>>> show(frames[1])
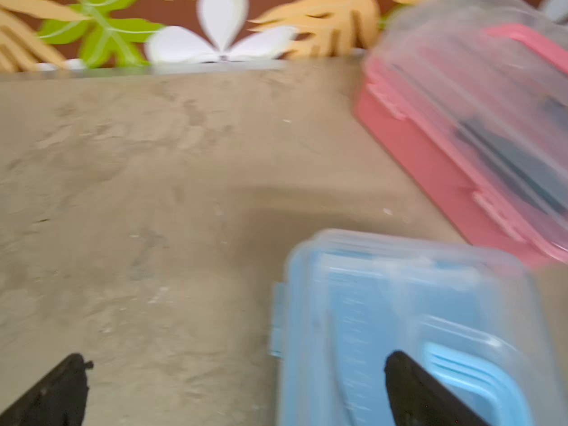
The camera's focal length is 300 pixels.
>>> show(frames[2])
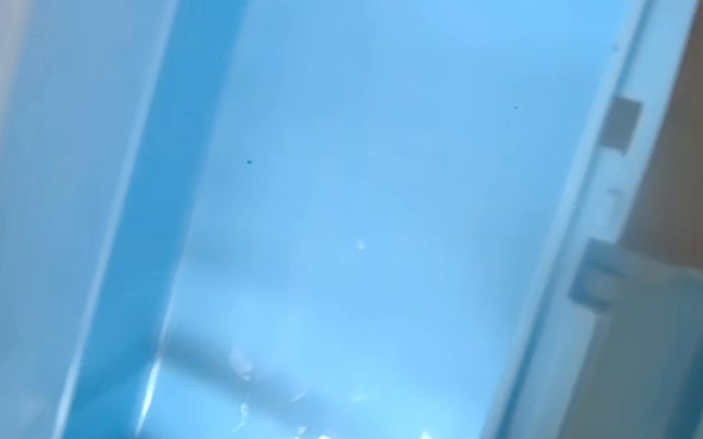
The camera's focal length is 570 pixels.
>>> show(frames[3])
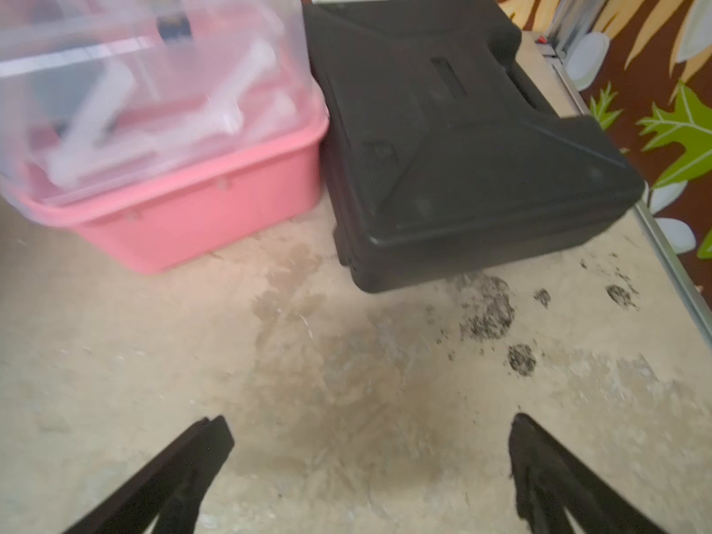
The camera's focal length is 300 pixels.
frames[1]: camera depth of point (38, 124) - 14 inches
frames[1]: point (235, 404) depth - 11 inches
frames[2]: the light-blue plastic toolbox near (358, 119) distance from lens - 7 inches
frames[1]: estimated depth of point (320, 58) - 20 inches
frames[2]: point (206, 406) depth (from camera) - 8 inches
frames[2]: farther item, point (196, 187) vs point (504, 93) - point (196, 187)
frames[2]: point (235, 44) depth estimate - 8 inches
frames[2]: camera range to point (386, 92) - 7 inches
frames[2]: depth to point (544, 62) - 6 inches
